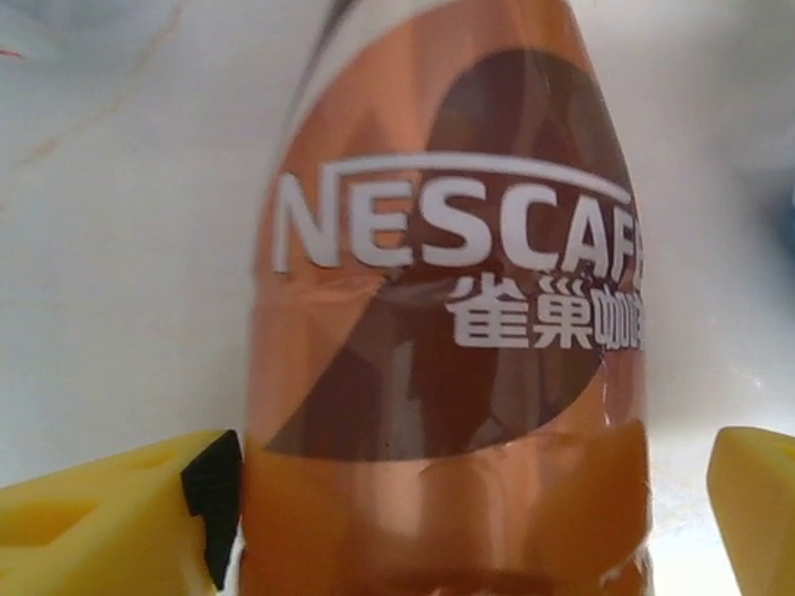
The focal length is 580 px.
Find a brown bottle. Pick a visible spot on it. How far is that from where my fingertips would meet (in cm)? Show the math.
Where the fingertips would meet: at (475, 457), depth ≈ 9.4 cm
Brown bottle: at (446, 442), depth ≈ 5.9 cm
Ahead = object depth - fingertip depth = 5.9 - 9.4 = -3.5 cm
Right of the fingertips ≈ -0.4 cm
Down from the fingertips ≈ -1.5 cm
Distance = √(ahead² + right² + down²) = √((-3.5)² + (-0.4)² + (-1.5)²) = 3.8 cm
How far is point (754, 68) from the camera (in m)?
0.124
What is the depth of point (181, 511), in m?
0.076
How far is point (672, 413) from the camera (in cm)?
12.2
